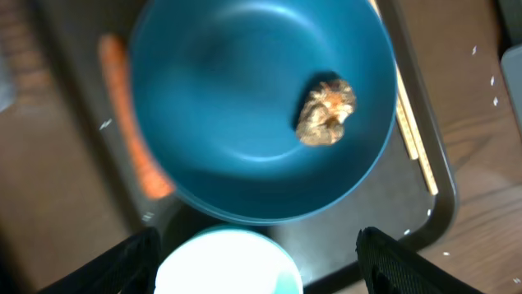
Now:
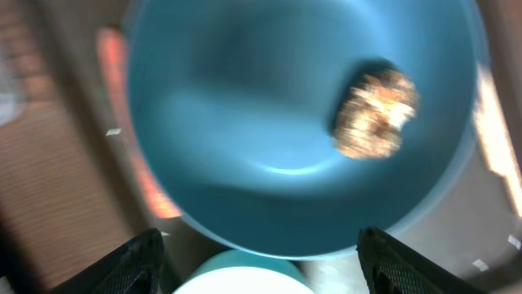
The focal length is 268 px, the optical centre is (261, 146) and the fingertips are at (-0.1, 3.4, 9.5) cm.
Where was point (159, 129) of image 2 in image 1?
[156, 119]
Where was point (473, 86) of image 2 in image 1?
[392, 88]
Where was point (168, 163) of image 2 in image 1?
[163, 149]
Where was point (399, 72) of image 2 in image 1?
[344, 80]
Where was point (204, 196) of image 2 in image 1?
[192, 176]
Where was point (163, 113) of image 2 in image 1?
[159, 103]
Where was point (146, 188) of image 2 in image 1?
[139, 171]
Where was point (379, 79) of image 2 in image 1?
[329, 85]
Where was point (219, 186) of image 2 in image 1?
[203, 171]
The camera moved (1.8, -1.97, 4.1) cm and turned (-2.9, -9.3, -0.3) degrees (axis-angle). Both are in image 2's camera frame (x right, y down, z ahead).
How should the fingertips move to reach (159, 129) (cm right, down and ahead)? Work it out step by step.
Same point in image 1: (156, 119)
Lens distortion: small
Corrected for the turn = (156, 119) rotated by (2.9, 9.3, 0.3) degrees = (203, 106)
Shift in x = 203 - 159 = 44 px
Pixels from centre = 203 - 261 = -58 px
Depth = (focal length * move right - pixels from centre * move ahead) / shift = (268 * 1.8 - (-58) * 4.1) / 44 = (482.4 - (-237.8)) / 44 = 720.2 / 44 = 16.4 cm
Right of the camera = (x - centre x) * depth / focal length = (159 - 261) * 16.4 / 268 = -6.2 cm
Down from the camera = (y - centre y) * depth / focal length = (129 - 146) * 16.4 / 268 = -1.0 cm
Offset = (right, down, depth) - fingertips = (-6.2, -1.0, 16.4) - (-0.1, 3.4, 9.5) = (-6.1, -4.4, 6.9) cm
Between the fingers? no
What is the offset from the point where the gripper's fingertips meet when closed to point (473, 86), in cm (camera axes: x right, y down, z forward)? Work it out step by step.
Same point in image 1: (392, 88)
Lens distortion: small, but there's too little parallax to triangulate reliably
Estimated depth ≈ 14.7 cm
Right of the camera ≈ 11.8 cm
Down from the camera ≈ -3.4 cm
Offset = (right, down, depth) - fingertips = (11.8, -3.4, 14.7) - (-0.1, 3.4, 9.5) = (11.9, -6.8, 5.2) cm
Between the fingers? no
